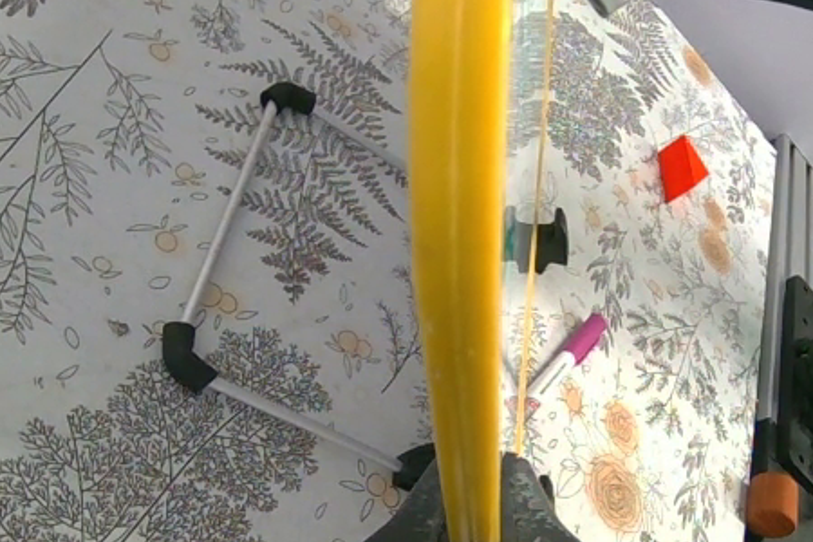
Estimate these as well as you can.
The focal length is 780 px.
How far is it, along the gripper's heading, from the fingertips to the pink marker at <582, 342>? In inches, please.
7.9 in
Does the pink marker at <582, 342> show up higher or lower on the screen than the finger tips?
Higher
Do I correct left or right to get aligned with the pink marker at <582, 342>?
Right
